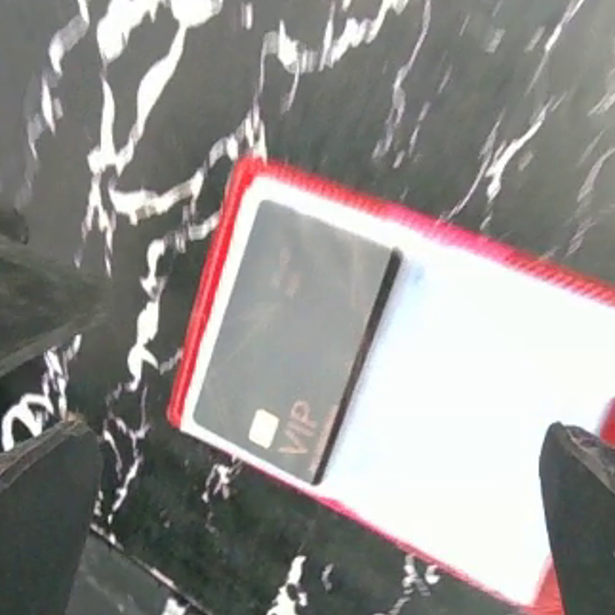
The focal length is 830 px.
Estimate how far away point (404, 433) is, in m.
0.266
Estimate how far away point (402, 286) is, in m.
0.260
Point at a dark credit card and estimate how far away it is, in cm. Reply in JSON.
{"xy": [313, 280], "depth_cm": 27.1}
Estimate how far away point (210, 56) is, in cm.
29.2
